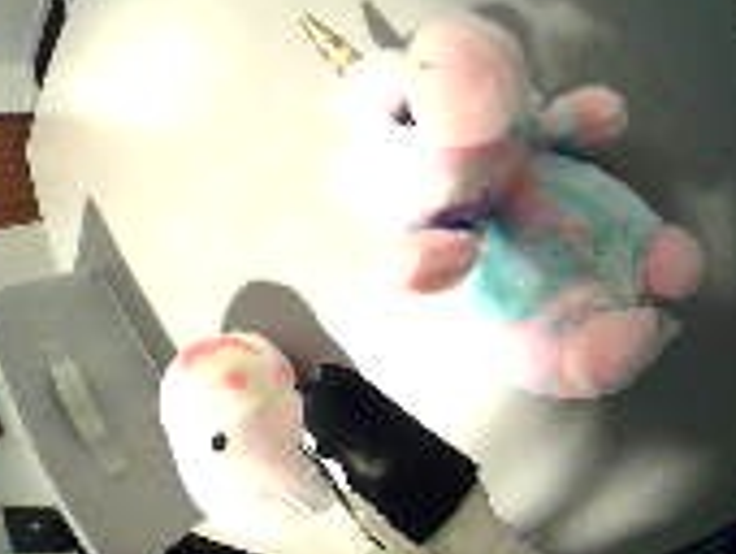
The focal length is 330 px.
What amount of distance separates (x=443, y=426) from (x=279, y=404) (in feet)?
0.318

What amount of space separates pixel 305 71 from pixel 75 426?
1.153 ft

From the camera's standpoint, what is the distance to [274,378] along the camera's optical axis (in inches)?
6.99

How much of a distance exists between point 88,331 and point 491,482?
391 mm

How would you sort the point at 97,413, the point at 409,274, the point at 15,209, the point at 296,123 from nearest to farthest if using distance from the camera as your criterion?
1. the point at 409,274
2. the point at 296,123
3. the point at 97,413
4. the point at 15,209

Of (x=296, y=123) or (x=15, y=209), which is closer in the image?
(x=296, y=123)

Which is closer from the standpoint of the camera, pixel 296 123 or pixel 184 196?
pixel 296 123

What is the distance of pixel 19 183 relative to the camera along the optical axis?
1690 mm

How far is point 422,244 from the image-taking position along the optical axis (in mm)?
80

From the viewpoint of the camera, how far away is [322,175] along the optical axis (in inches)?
7.12

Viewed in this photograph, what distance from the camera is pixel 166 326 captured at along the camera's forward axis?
282mm

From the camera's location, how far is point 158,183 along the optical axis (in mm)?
241

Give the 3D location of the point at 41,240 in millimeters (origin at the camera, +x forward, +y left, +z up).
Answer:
(1798, 2631, 321)

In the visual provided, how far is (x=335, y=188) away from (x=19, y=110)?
3928 mm

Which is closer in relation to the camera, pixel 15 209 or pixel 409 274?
pixel 409 274

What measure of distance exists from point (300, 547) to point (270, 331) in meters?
0.251

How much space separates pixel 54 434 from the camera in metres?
0.184

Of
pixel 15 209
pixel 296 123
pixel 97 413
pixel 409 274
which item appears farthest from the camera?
pixel 15 209

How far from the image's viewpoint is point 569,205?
9.5cm

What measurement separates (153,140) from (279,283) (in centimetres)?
17.8

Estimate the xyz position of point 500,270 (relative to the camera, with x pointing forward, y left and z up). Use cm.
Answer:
(10.4, -4.2, 0.2)

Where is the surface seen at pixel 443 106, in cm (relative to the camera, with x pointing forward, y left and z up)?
(7.6, -2.0, 4.1)

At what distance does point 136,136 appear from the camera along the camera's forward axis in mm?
240
